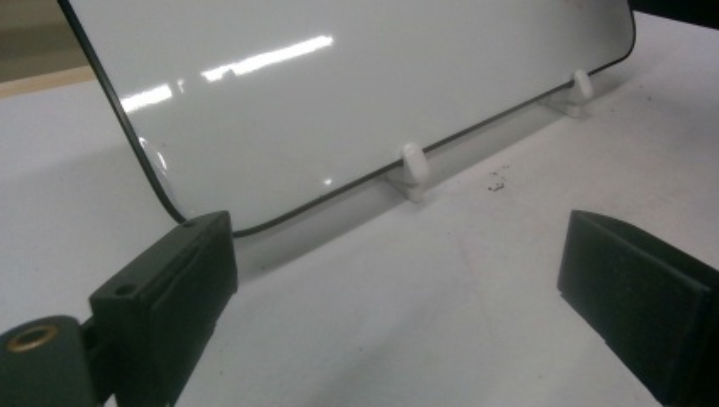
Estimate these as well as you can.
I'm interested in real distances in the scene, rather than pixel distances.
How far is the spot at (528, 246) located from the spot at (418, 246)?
0.060 m
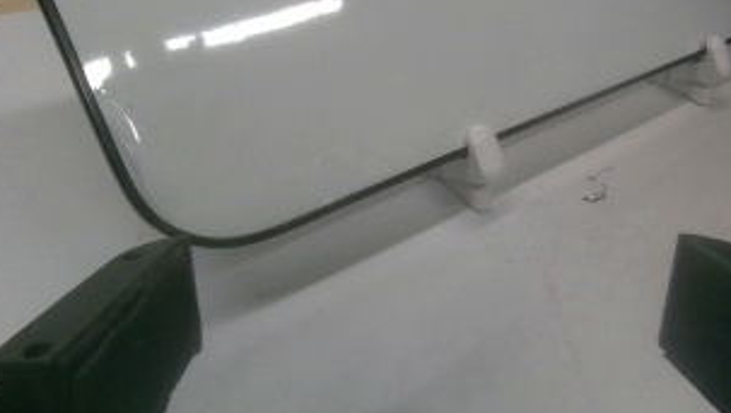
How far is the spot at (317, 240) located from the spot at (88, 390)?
0.143 m
